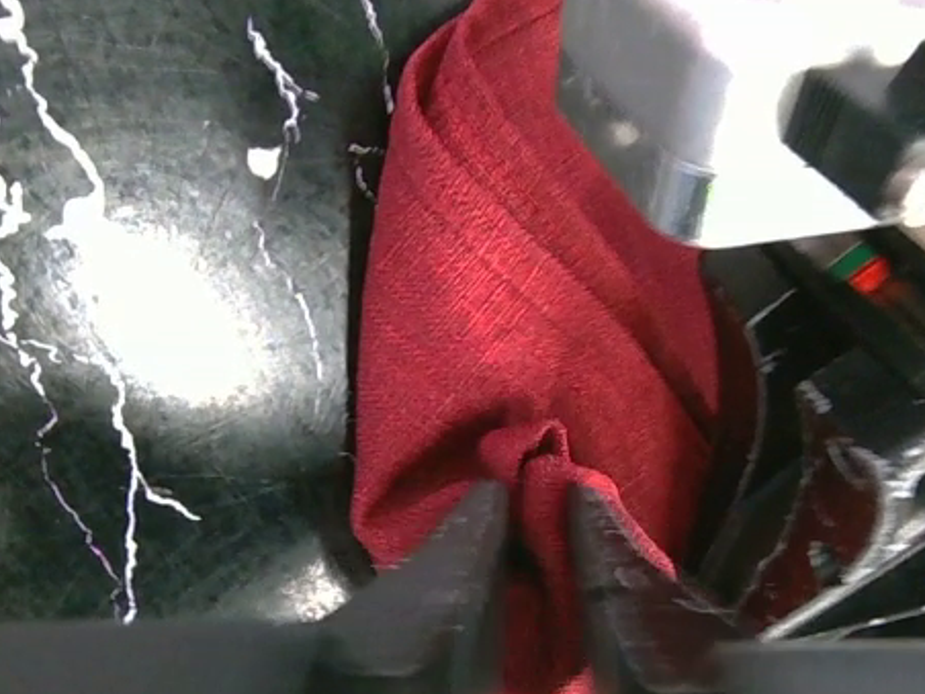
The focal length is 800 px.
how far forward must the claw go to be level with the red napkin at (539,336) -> 28 millimetres
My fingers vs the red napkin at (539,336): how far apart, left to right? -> left: 1 millimetre
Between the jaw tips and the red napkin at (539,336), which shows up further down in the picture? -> the jaw tips
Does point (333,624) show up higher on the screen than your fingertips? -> no
